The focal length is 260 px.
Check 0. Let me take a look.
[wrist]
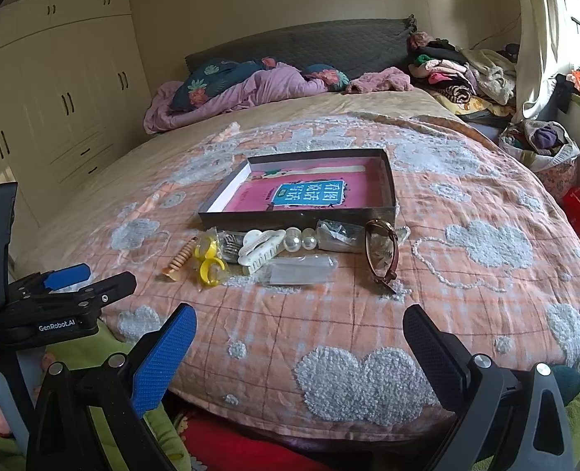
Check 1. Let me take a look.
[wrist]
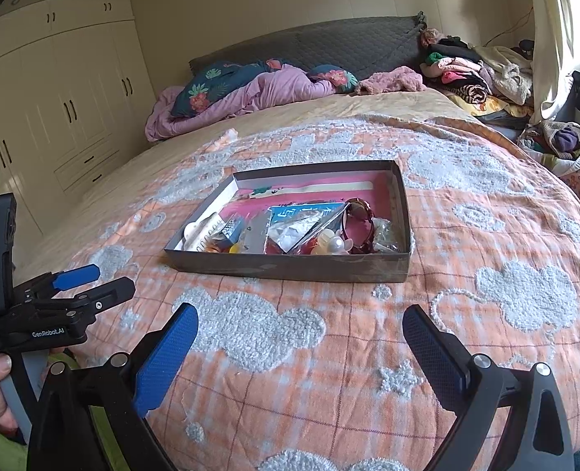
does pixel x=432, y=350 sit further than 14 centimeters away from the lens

No.

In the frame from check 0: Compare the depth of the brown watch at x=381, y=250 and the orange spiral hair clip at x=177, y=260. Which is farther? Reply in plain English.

Seen from the camera, of the brown watch at x=381, y=250 and the orange spiral hair clip at x=177, y=260 the further one is the orange spiral hair clip.

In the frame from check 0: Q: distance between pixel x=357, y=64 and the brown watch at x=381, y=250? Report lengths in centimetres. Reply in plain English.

As the crow flies, pixel x=357, y=64 to the brown watch at x=381, y=250 is 205.1 centimeters.

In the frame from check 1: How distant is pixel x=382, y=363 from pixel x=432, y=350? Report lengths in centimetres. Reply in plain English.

Measured in 3D, the distance from pixel x=432, y=350 to pixel x=382, y=363 is 12.2 centimeters.

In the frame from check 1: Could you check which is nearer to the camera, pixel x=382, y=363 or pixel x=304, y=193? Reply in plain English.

Of pixel x=382, y=363 and pixel x=304, y=193, the shallower in depth is pixel x=382, y=363.

